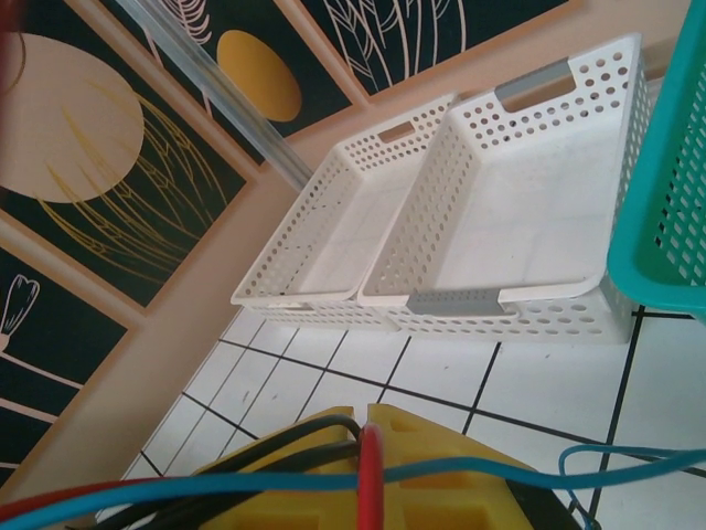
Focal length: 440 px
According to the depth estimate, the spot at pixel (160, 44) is 75.9 cm from the camera.
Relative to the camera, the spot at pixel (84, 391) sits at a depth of 67.4 cm.
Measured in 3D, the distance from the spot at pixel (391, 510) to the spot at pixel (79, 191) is 77.6 cm.
